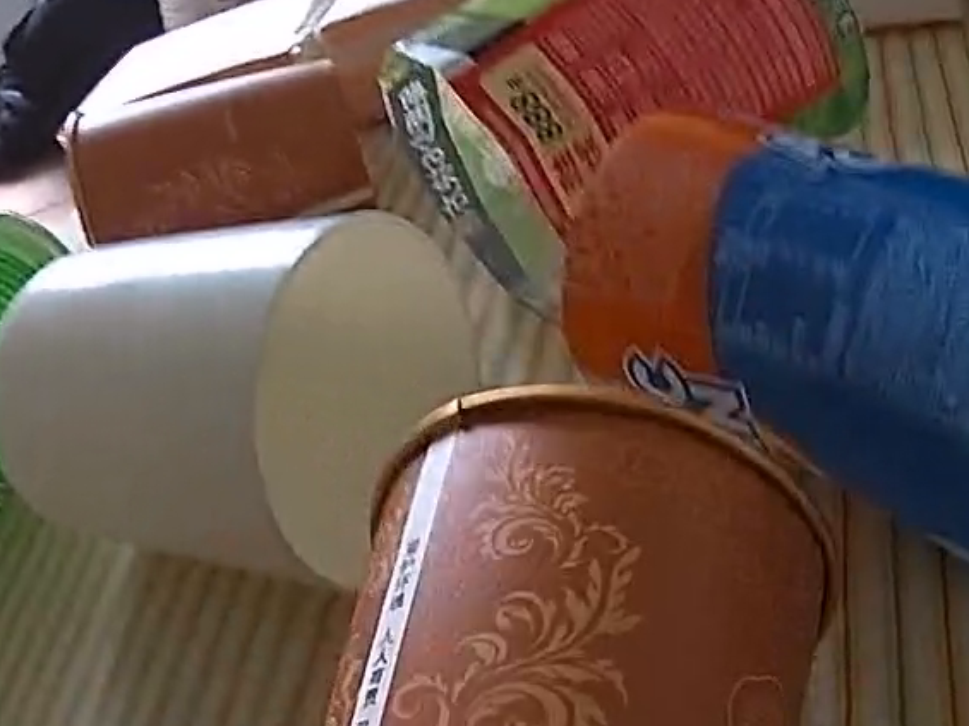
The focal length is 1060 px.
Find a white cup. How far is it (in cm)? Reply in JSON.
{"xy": [220, 399], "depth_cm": 18.1}
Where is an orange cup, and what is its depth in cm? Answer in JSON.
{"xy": [590, 608], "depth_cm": 11.2}
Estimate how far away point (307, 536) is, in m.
0.193
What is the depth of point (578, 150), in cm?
21.5
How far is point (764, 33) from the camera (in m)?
0.218
